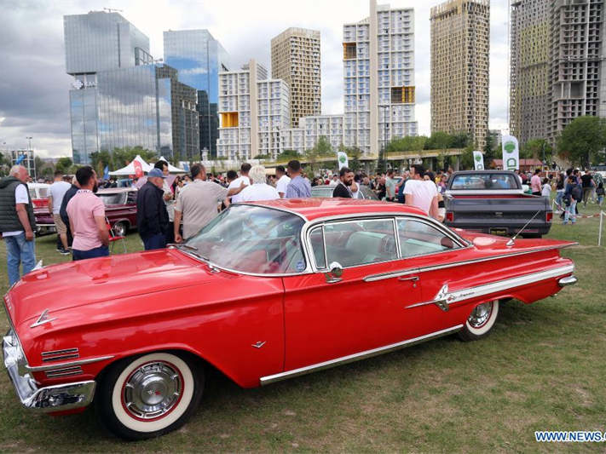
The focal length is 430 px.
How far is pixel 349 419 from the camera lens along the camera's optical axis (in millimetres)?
3103

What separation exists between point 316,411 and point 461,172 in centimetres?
970

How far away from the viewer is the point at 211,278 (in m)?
3.07

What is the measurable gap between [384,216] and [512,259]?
1.61 metres

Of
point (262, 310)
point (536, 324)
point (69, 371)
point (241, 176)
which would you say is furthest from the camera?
point (241, 176)

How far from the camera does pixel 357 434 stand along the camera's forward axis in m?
2.91

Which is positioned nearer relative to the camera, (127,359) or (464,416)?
(127,359)

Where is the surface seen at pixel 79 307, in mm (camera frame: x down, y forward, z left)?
(490, 2611, 1367)

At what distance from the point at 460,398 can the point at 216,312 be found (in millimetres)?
2079

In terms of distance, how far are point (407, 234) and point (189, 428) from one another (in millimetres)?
2393

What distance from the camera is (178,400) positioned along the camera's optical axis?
9.56 feet

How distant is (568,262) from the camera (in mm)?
4836

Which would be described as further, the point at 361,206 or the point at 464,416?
the point at 361,206

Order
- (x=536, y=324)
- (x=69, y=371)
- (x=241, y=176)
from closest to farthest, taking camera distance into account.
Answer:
(x=69, y=371) → (x=536, y=324) → (x=241, y=176)

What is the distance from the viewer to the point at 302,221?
3.44 metres

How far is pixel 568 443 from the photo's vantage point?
113 inches

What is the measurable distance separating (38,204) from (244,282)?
12.5 metres

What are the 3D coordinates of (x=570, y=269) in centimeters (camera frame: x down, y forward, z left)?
(48, 481, -299)

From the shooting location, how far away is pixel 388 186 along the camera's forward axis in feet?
58.9

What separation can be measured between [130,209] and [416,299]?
11.4 meters

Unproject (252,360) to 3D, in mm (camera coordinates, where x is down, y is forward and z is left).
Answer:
(931, 2979, 350)

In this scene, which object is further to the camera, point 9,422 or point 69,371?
point 9,422

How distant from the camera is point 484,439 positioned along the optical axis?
2878 millimetres
